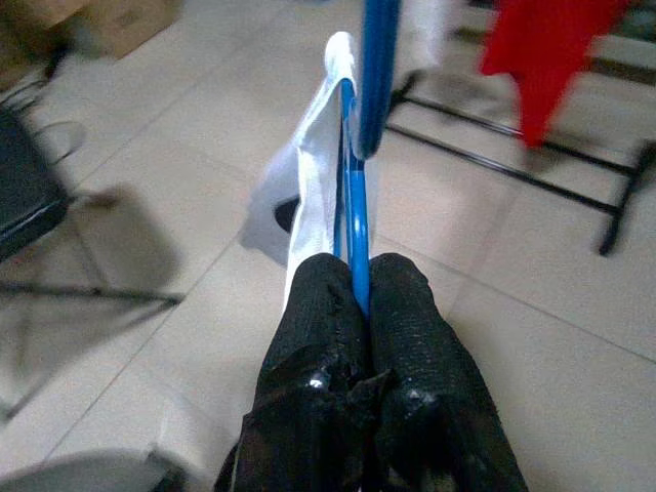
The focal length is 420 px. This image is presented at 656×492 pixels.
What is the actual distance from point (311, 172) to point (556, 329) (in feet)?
2.725

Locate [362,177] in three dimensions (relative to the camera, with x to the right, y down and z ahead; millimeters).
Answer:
(8, -15, 100)

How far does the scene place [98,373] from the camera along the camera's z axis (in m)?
0.905

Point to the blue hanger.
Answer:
(361, 154)

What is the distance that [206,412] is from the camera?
2.688 feet

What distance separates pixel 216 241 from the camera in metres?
1.023

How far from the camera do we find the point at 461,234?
0.931 m

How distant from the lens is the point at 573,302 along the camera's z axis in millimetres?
829

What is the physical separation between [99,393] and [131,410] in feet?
0.306

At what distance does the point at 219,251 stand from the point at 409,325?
38.60 inches

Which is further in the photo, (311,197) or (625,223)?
(625,223)

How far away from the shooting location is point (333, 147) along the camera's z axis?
0.450 feet

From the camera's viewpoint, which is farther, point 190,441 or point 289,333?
point 190,441

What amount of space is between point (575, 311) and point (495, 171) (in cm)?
37.0

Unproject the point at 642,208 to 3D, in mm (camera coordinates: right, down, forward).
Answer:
(690, -69, 901)

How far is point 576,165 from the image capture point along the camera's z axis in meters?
0.982

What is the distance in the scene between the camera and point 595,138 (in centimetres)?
101.8

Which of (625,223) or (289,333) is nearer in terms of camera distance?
(289,333)
